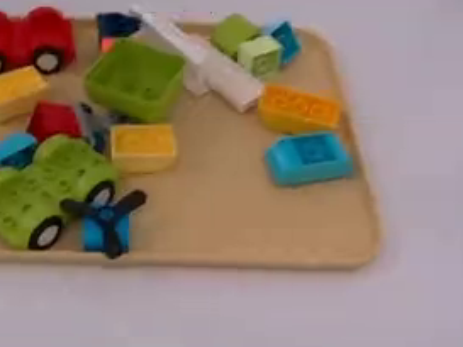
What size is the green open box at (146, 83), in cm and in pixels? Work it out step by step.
True span ~ 7.0 cm
Edges: (94, 67), (178, 94)
Span in pixels = sqrt((178 - 94)**2 + (94 - 67)**2) = 88 px
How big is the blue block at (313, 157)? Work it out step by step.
True span ~ 6.4 cm
Edges: (267, 163), (350, 154)
Span in pixels = sqrt((350 - 267)**2 + (163 - 154)**2) = 83 px
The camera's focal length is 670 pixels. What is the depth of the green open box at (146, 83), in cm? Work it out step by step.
Depth = focal length * true span / span in pixels = 670 * 7.0 / 88 = 53.3 cm
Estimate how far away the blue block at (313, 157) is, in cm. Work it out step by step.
Depth = focal length * true span / span in pixels = 670 * 6.4 / 83 = 51.7 cm
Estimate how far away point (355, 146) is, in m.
0.54
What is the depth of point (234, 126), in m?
0.55
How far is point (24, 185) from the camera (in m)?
0.47
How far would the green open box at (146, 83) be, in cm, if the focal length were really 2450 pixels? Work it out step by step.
Depth = focal length * true span / span in pixels = 2450 * 7.0 / 88 = 194.9 cm
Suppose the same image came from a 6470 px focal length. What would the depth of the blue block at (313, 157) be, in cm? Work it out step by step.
Depth = focal length * true span / span in pixels = 6470 * 6.4 / 83 = 498.9 cm
